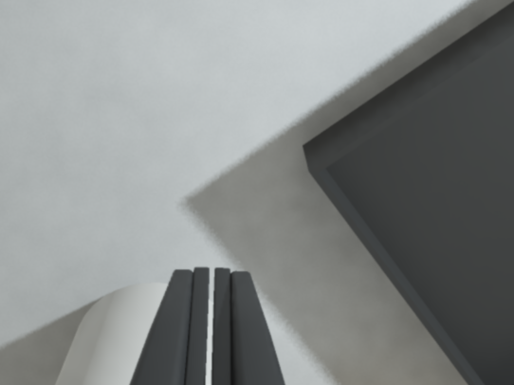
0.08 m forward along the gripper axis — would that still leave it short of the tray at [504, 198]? yep
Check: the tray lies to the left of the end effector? nope
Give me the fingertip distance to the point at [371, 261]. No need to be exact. 0.19 m
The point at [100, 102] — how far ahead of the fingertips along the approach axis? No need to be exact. 0.17 m
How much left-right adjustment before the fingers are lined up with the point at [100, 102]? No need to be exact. 0.05 m left
